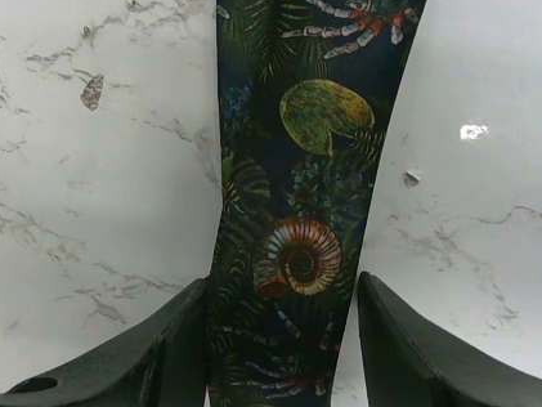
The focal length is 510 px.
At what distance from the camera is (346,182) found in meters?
0.13

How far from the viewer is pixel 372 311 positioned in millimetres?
122

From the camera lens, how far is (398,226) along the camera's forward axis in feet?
0.47

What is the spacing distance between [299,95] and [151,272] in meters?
0.08

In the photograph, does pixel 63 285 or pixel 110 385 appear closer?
pixel 110 385

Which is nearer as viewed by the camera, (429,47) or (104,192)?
(429,47)

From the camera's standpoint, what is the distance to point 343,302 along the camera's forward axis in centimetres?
13.7

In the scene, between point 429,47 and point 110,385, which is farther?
point 429,47

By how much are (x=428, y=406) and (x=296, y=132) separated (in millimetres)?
73

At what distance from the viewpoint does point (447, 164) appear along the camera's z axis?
0.442ft

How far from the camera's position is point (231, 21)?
129 millimetres

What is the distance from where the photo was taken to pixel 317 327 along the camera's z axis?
0.14 meters

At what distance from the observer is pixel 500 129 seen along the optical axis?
0.424 ft

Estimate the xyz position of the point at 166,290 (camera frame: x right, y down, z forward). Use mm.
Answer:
(-34, 28, 165)

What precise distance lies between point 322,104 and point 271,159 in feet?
0.06

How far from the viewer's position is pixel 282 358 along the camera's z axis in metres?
0.14

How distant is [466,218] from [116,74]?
0.11m

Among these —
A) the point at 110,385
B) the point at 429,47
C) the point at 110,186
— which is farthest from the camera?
the point at 110,186

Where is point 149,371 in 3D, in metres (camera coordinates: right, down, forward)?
(-0.020, 0.027, 0.082)

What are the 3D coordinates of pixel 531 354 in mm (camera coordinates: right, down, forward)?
(78, 46, 147)

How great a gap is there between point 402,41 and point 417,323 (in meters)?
0.07

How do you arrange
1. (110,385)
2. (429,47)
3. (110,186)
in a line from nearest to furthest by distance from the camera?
(110,385) → (429,47) → (110,186)

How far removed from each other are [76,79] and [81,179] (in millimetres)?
30
